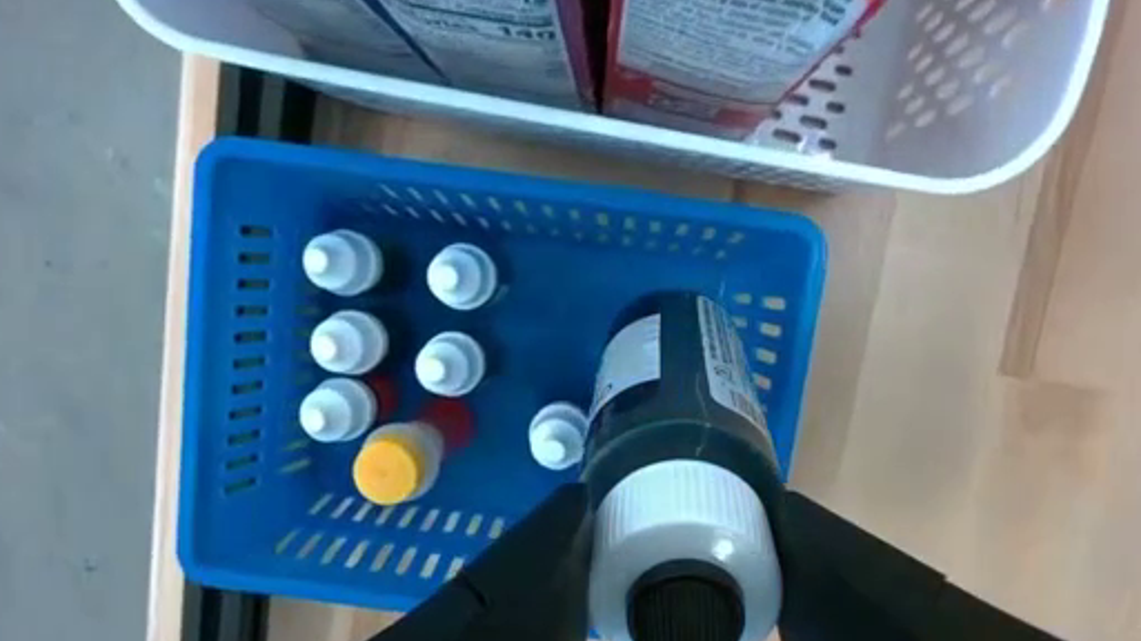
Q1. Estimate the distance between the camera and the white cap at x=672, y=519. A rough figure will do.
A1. 9 cm.

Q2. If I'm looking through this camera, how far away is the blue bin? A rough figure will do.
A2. 19 cm.

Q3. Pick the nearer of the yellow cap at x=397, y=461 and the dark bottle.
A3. The dark bottle.

